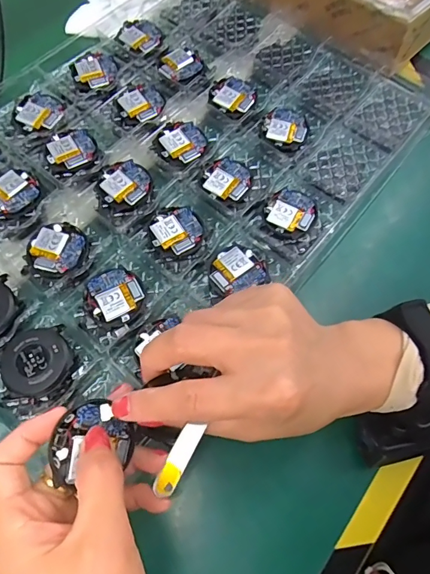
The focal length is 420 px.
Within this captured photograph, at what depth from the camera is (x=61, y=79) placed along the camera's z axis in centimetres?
38.6

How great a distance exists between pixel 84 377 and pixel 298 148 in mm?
251

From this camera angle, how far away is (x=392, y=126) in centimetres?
37.1

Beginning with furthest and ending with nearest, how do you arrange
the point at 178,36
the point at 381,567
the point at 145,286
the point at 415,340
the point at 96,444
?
the point at 178,36 → the point at 381,567 → the point at 145,286 → the point at 415,340 → the point at 96,444

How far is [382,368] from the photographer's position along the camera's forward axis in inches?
9.27

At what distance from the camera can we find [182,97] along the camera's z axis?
0.376 metres

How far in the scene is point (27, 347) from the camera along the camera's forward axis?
27.5 cm

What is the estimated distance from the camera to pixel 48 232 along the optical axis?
31.4 cm

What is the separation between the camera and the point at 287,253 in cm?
32.0

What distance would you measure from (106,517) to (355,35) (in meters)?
0.441

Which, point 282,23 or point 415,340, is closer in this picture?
point 415,340

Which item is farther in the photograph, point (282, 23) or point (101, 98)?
point (282, 23)

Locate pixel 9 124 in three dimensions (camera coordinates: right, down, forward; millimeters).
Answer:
(-177, -139, 363)

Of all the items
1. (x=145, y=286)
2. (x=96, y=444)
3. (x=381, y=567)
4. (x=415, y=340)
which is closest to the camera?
(x=96, y=444)

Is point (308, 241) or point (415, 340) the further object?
point (308, 241)

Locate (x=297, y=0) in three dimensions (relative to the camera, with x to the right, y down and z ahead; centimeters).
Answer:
(8.2, -28.4, 41.9)

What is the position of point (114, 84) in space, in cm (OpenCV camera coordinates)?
(-9.1, -18.3, 38.2)

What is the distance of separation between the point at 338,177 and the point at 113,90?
0.704 ft

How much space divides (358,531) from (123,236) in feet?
0.844

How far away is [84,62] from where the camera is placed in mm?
385

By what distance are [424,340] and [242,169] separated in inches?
7.49

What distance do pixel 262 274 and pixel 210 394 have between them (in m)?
0.135

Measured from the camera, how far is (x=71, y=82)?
0.387m
